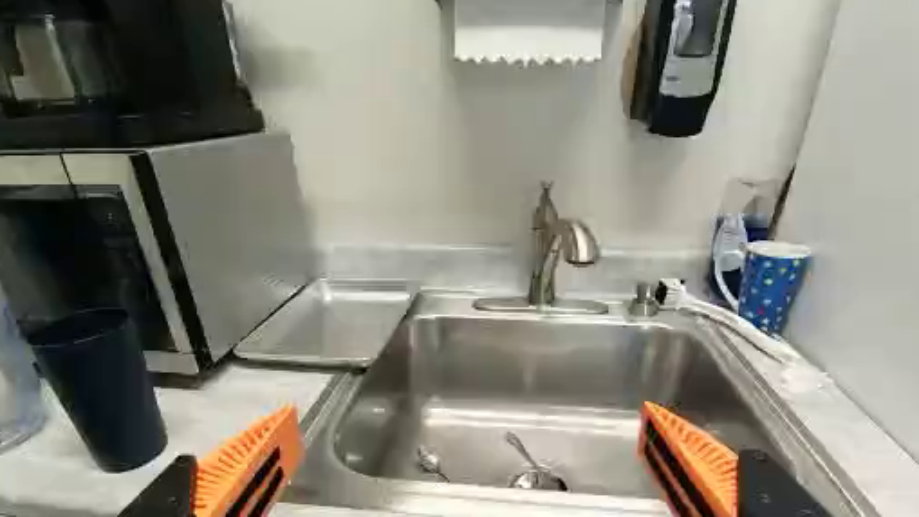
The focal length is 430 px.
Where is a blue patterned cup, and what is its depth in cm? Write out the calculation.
Pixel: (777, 264)
Edge pixels: (755, 324), (782, 243)
Apparent span = sqrt((782 - 755)^2 + (324 - 243)^2) = 85 px
Real span: about 13.5 cm
Distance = focal length * real span / apparent span = 430 * 13.5 / 85 = 68.3 cm
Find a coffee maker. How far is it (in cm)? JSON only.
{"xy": [78, 28], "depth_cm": 54.1}
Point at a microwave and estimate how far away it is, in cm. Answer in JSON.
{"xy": [186, 235], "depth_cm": 54.6}
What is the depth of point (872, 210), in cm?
54.9
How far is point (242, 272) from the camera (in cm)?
67.1
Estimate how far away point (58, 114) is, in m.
0.506
